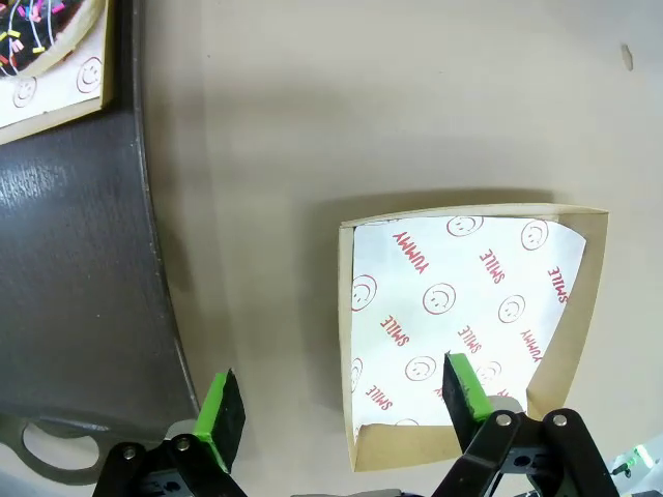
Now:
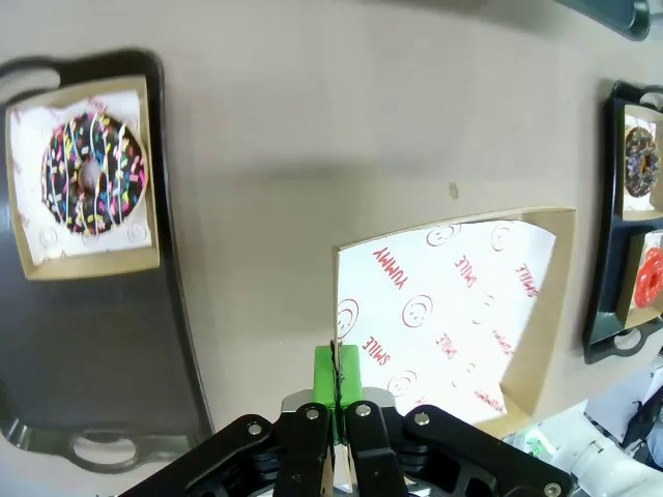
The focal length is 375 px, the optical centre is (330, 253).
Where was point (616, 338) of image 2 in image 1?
out of view
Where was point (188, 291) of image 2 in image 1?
[171, 185]
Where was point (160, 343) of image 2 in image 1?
[122, 284]
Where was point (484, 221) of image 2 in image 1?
moved
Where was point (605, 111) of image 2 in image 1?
out of view
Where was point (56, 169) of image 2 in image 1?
out of view
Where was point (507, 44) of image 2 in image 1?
out of view
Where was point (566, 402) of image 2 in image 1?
out of view
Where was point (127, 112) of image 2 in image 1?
out of view
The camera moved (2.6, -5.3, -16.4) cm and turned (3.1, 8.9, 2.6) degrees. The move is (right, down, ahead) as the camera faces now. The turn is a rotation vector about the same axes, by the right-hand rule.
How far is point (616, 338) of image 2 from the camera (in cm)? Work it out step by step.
Same point in image 1: out of view, so can't triangulate
Depth by eye: about 46.3 cm
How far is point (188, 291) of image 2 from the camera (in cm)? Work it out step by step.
Same point in image 1: (171, 185)
Lens distortion: too large to triangulate
Depth by eye: about 31.4 cm
